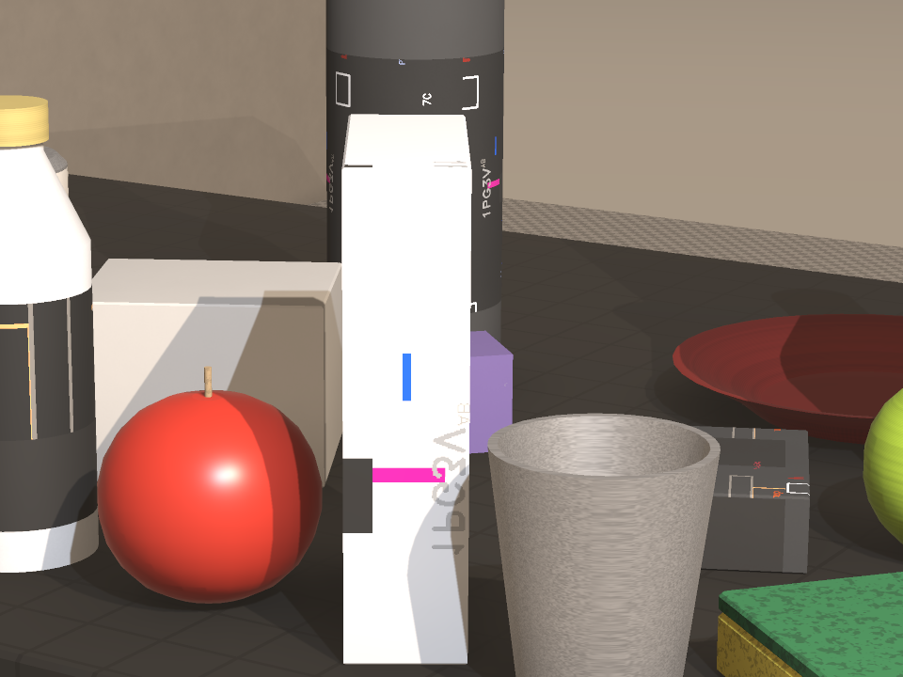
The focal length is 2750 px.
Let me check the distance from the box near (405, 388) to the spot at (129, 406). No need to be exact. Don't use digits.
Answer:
Twenty-three centimetres.
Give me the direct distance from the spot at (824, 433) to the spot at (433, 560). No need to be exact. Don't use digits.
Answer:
Thirty centimetres.
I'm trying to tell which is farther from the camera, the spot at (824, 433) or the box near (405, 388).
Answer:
The spot at (824, 433).
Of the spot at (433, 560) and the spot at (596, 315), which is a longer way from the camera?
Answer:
The spot at (596, 315).
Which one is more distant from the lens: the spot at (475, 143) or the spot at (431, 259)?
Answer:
The spot at (475, 143).
